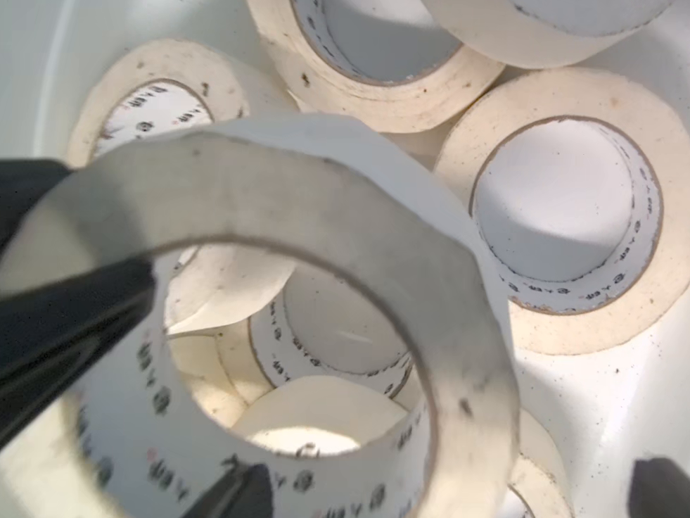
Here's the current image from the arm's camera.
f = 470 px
**From this vantage point, how far off is point x=53, y=327? A rough figure will do.**
Approx. 90 mm

**Let me know the depth of point x=435, y=99. A rough figure will do.**
Approx. 192 mm

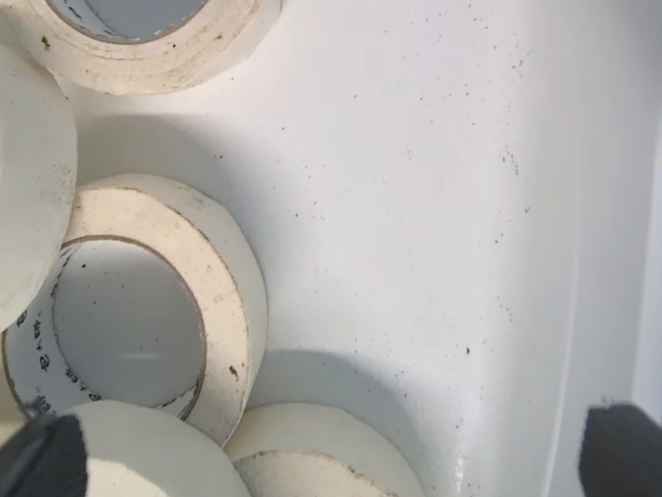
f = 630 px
**From this vantage point, how far off is point x=236, y=23? A rough figure will do.**
Approx. 228 mm

**Let me know the depth of point x=23, y=214. A rough figure will do.**
Approx. 218 mm

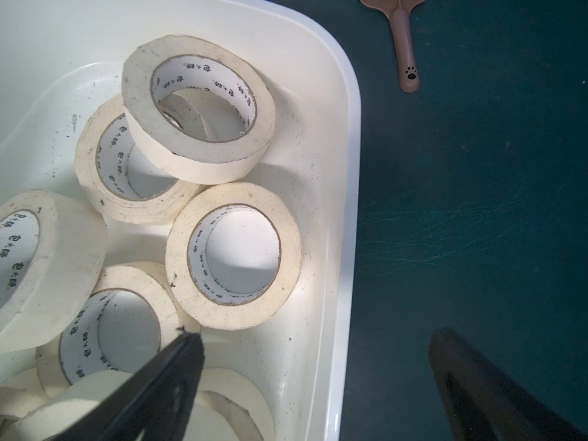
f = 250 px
**From this vantage point, how far off is point x=427, y=109? A rough figure will do.**
Approx. 268 mm

**Let me know the depth of point x=91, y=188. A rough figure will do.**
Approx. 232 mm

